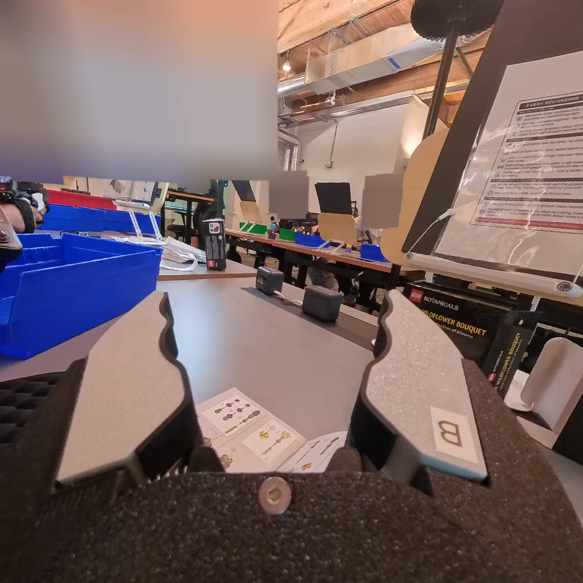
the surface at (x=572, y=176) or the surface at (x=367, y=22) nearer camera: The surface at (x=572, y=176).
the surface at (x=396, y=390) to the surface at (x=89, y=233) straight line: 152.3cm.
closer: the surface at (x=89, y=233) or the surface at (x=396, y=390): The surface at (x=396, y=390).
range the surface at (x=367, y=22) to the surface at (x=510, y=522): 513.2cm.
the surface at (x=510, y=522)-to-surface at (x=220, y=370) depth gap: 28.3cm.
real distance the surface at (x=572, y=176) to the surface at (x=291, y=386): 43.7cm.
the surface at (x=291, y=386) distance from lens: 32.7cm.
